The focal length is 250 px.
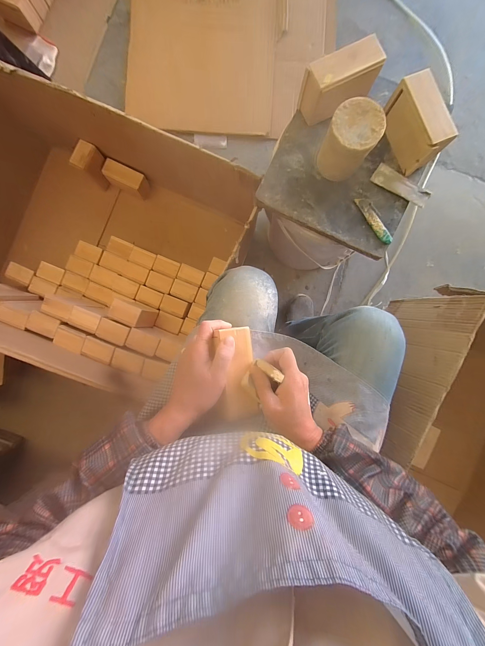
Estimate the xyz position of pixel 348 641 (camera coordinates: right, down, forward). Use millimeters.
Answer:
(62, 189, 144)

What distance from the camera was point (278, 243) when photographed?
83.5 cm

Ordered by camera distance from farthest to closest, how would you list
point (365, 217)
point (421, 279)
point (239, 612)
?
1. point (421, 279)
2. point (365, 217)
3. point (239, 612)

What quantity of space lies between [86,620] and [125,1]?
1483mm

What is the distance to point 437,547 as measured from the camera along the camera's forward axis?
0.249m

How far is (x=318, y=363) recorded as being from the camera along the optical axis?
435mm

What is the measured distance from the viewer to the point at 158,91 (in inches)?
32.67

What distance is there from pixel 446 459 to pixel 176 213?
1.292 metres

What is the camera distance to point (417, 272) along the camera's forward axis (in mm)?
830

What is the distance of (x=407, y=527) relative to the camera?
265 mm

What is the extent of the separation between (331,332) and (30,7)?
1.372 meters

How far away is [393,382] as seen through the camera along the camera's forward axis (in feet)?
1.345

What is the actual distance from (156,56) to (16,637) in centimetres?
128.9

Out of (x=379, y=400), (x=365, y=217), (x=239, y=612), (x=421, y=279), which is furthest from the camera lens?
(x=421, y=279)

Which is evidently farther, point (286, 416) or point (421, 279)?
point (421, 279)

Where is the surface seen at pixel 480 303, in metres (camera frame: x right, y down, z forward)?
(0.484, -0.039, 0.503)

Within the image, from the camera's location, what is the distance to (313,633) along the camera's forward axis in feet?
0.489

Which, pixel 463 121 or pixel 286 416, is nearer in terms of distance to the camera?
pixel 286 416

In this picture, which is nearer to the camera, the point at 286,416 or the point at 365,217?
the point at 286,416

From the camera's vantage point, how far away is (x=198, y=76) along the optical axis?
2.796 ft

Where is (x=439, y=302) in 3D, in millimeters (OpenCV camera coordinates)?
(462, -46, 580)

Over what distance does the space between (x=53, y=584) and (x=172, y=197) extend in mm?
924

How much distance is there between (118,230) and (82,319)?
386mm
